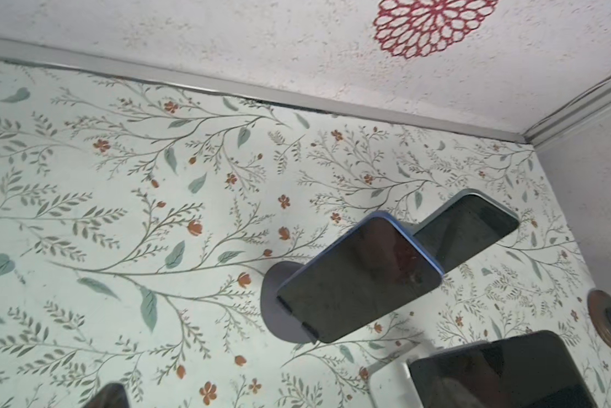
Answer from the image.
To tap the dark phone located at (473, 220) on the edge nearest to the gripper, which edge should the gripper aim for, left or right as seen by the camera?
Left.

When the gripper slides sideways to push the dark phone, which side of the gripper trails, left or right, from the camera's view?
Left.

